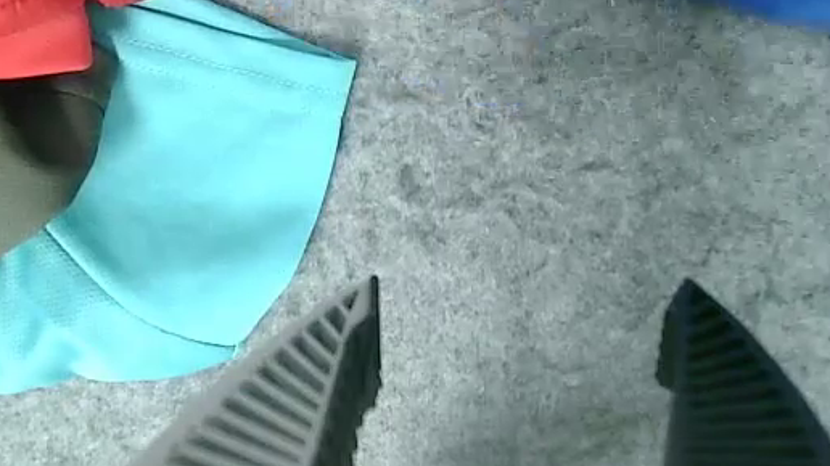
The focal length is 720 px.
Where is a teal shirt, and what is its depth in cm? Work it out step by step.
Location: (187, 195)
Edge pixels: (57, 382), (262, 23)
Apparent size = sqrt((262 - 57)**2 + (382 - 23)**2) = 413 px
Actual size ~ 12.8 cm
Distance from the camera = focal length * actual size / apparent size = 720 * 12.8 / 413 = 22.3 cm
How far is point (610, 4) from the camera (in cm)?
22.1
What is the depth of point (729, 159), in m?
0.232
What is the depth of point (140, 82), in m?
0.217
